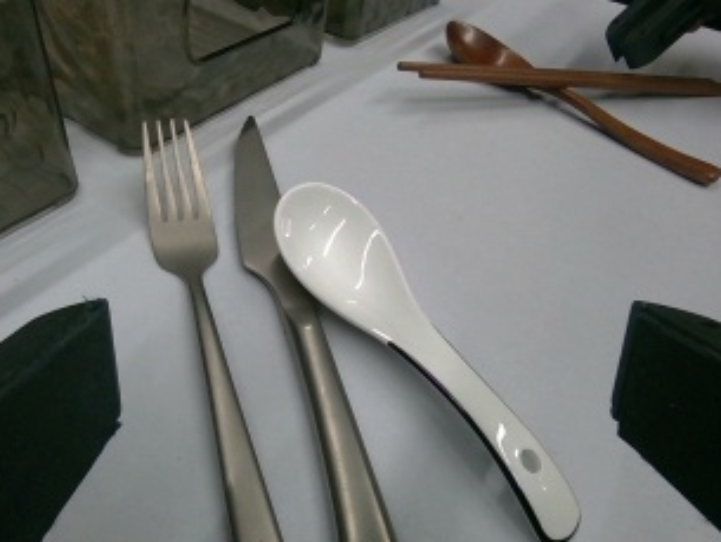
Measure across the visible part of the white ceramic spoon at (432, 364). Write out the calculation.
Physical span: about 13.4 cm
Opposite edges: (290, 193), (573, 533)
Span in pixels = sqrt((573 - 290)^2 + (533 - 193)^2) = 442 px
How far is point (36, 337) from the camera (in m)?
0.068
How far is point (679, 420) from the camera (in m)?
0.076
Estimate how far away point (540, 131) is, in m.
0.290
